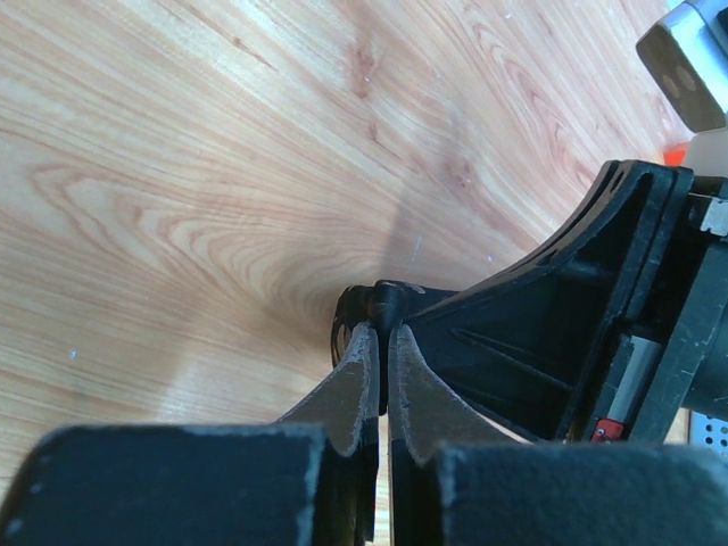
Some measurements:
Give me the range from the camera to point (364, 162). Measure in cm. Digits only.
24.3
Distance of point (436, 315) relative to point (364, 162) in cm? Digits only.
9.6
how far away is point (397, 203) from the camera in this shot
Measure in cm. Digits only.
25.8
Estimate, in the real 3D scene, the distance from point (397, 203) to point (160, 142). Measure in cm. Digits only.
12.1
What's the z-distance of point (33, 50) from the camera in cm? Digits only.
15.4
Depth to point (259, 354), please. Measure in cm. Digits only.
20.0
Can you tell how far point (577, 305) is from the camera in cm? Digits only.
16.5
